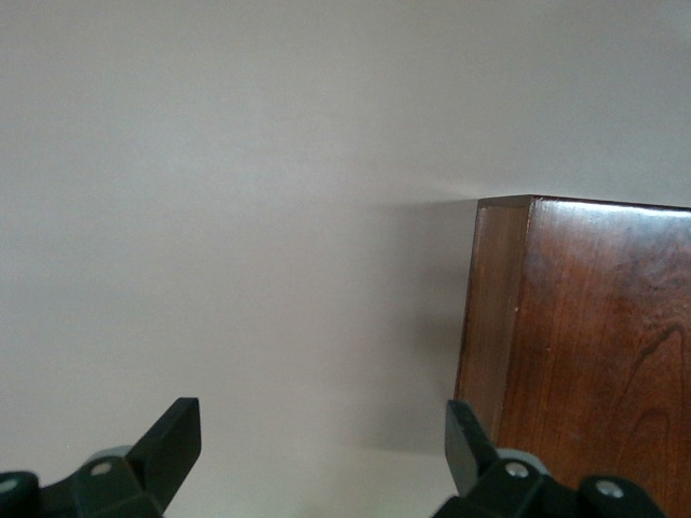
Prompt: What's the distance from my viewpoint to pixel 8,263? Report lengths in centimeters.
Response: approx. 67 centimeters

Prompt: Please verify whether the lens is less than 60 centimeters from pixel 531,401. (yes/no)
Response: yes

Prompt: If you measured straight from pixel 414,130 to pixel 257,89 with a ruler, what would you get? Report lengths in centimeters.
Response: approx. 24 centimeters

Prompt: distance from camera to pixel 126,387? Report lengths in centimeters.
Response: approx. 69 centimeters

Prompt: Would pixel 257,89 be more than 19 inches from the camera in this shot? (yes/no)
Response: yes

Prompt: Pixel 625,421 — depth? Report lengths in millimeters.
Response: approx. 424 millimeters

